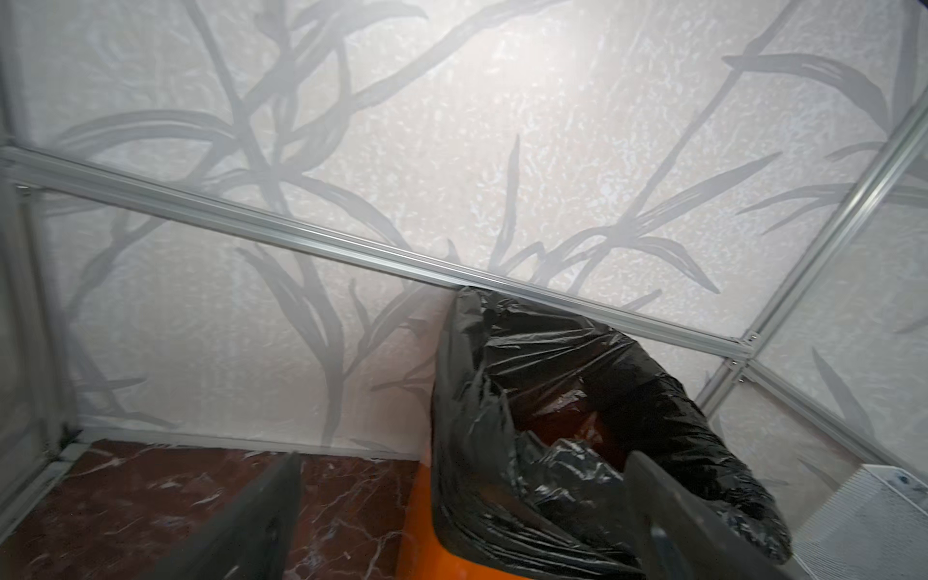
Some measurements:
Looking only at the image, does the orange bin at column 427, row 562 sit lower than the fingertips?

yes

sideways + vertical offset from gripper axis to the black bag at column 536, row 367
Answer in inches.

right 4.8 in and down 9.6 in

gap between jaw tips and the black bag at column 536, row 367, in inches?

17.3 in

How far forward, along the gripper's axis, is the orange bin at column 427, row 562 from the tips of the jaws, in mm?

115 mm

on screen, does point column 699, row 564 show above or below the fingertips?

below

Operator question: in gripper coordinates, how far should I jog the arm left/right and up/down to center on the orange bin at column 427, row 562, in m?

left 0.033 m and down 0.285 m

